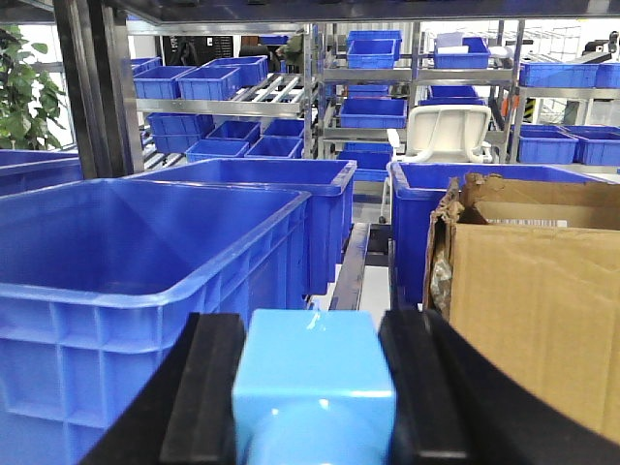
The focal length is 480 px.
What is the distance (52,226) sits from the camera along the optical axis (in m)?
0.602

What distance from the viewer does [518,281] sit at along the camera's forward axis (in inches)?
13.08

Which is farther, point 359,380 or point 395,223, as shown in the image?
point 395,223

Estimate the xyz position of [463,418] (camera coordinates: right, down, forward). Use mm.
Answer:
(26, 34, 82)

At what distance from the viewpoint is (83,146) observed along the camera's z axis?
803 millimetres

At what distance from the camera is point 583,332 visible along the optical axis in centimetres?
32.6

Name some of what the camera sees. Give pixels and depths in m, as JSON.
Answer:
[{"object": "cardboard box", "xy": [523, 291], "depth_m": 0.332}, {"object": "light blue block", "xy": [315, 382], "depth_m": 0.092}, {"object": "large blue bin", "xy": [145, 252], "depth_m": 0.705}]

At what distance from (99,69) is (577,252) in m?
0.797

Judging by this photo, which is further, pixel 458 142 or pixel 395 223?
pixel 458 142

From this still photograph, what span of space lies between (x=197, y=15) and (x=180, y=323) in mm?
776

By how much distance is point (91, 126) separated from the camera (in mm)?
808

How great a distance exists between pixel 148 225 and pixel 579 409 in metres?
0.567

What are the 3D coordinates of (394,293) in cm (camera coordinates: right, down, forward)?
(13.0, 11.4, 73.2)

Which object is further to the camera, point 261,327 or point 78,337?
point 78,337

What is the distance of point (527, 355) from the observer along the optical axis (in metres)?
0.339

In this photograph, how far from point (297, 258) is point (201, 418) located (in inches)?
20.75

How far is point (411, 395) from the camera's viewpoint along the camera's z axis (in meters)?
0.087

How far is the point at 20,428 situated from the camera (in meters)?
0.301
